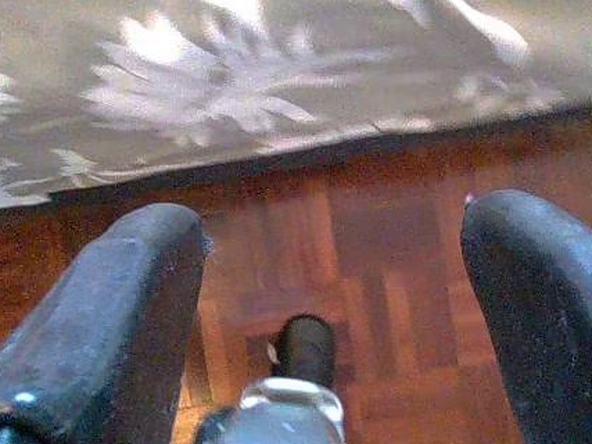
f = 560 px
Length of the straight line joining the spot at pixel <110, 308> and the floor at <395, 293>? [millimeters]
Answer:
The direct distance between the spot at pixel <110, 308> and the floor at <395, 293> works out to 646 mm.
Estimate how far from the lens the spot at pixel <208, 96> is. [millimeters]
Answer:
The distance from the camera to the spot at pixel <208, 96> is 352 mm.
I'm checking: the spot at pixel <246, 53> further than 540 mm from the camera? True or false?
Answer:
False.
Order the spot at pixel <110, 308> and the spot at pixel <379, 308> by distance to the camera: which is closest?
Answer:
Checking the spot at pixel <110, 308> against the spot at pixel <379, 308>, the one with less depth is the spot at pixel <110, 308>.
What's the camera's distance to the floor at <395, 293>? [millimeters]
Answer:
The camera sees the floor at <395, 293> at a depth of 688 mm.
